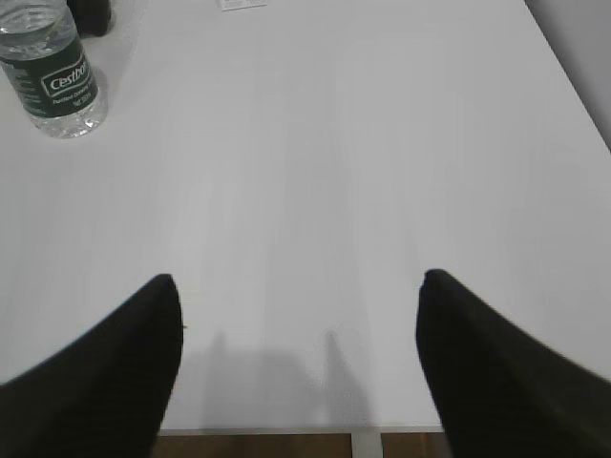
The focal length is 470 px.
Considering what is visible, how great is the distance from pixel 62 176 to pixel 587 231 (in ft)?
1.292

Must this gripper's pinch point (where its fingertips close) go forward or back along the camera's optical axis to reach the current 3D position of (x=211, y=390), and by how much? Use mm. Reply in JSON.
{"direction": "forward", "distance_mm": 152}

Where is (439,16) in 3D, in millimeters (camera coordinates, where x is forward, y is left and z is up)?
(496, -139, 205)

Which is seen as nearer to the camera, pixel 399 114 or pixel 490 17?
pixel 399 114

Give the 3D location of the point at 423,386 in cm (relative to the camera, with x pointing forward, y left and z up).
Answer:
(27.8, -6.8, -10.3)

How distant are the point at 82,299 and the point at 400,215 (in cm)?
22.5

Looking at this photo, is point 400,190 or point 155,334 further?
point 400,190

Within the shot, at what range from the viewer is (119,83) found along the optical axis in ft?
1.383

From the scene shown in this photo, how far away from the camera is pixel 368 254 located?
32.9cm

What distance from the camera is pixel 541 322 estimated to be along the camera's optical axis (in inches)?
12.01

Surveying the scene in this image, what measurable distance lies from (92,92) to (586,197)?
390mm

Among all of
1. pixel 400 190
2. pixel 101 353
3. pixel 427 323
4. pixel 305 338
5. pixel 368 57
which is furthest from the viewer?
pixel 368 57

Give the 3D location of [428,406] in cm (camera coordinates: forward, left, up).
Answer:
(27.1, -6.9, -11.3)

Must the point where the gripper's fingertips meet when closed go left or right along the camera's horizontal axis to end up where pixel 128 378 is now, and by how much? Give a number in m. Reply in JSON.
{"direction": "left", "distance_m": 0.032}

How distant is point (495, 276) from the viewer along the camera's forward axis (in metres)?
0.323

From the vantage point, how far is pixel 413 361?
0.287m

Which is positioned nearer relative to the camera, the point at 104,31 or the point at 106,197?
the point at 106,197

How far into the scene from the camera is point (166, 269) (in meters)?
0.316

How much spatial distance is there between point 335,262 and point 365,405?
0.308 feet

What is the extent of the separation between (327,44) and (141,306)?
41.2cm

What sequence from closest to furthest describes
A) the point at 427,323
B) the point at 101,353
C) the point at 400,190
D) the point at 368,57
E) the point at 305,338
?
the point at 101,353, the point at 427,323, the point at 305,338, the point at 400,190, the point at 368,57

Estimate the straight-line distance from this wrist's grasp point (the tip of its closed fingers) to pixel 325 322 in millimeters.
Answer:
184

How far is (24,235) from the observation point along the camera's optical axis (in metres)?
0.328

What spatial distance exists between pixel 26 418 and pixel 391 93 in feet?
1.318

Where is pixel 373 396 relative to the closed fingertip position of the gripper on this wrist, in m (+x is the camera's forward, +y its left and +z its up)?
(0.153, -0.040, -0.082)

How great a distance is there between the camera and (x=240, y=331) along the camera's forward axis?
0.294 m

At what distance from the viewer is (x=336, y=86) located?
42.8 centimetres
